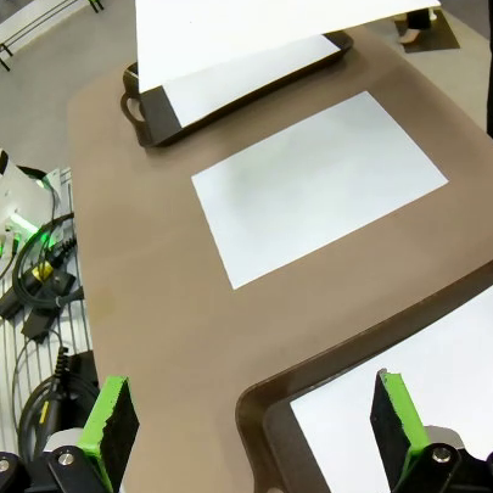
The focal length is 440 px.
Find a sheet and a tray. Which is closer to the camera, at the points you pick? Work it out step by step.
Sheet: at (336, 171), depth ≈ 55.8 cm
Tray: at (268, 410), depth ≈ 42.9 cm
Depths: 42.9 < 55.8
Closer: tray
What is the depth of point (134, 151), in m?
0.724
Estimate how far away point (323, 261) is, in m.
0.497
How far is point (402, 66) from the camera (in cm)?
62.4
